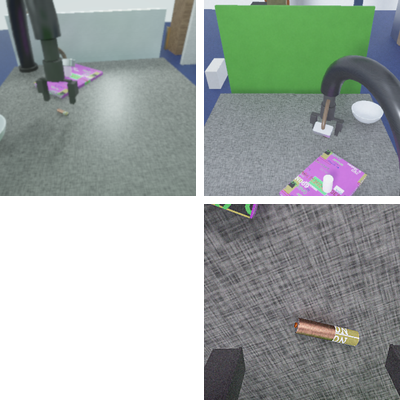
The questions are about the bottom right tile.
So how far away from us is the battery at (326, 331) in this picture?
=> 14.2 cm
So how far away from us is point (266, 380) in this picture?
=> 17.8 cm
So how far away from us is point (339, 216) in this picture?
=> 11.0 cm
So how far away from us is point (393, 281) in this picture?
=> 13.5 cm
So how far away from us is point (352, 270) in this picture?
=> 12.9 cm
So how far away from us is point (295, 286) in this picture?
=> 13.2 cm
